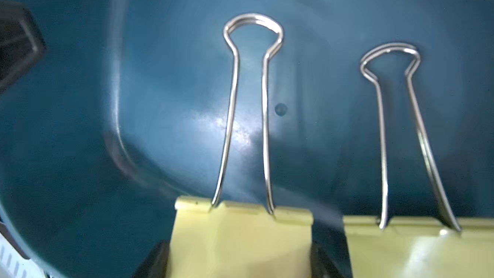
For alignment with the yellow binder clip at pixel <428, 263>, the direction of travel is right.
